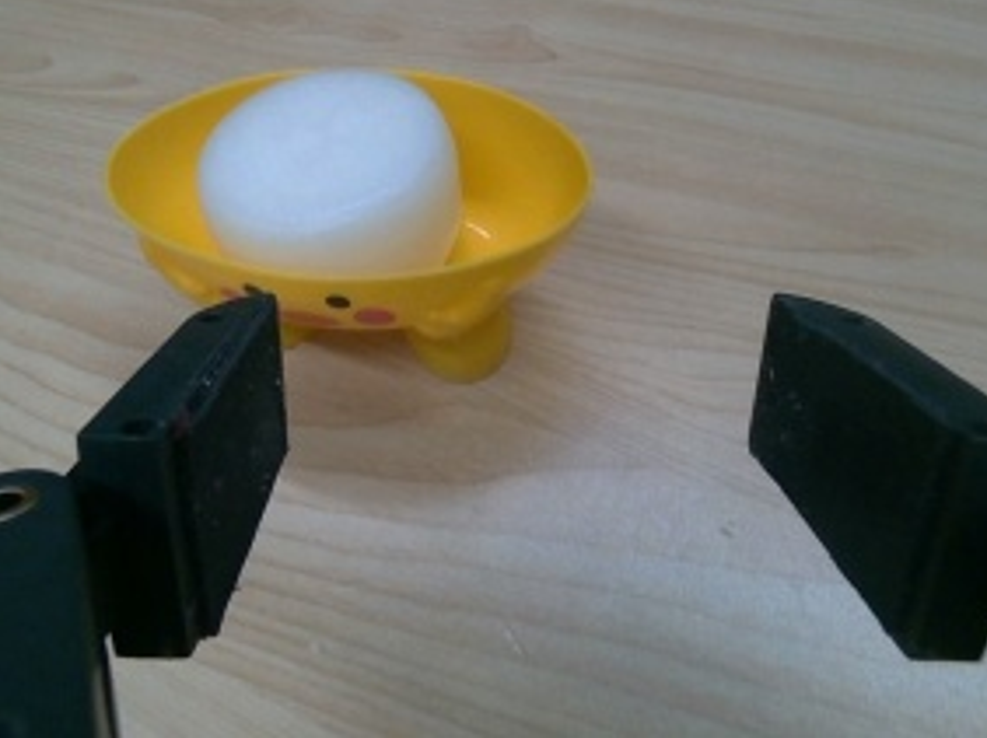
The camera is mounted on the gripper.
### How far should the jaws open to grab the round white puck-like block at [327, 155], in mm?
62 mm

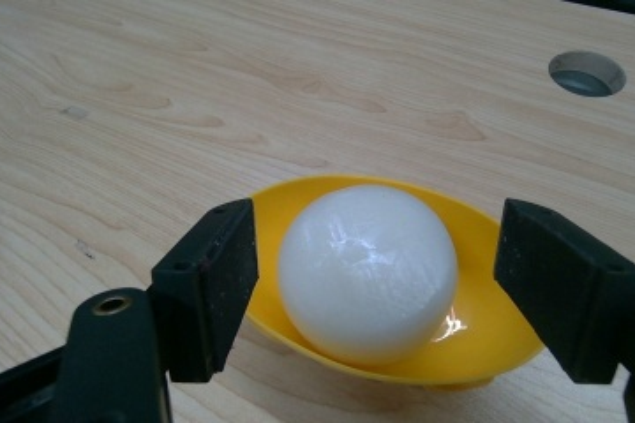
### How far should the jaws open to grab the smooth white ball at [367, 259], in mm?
61 mm

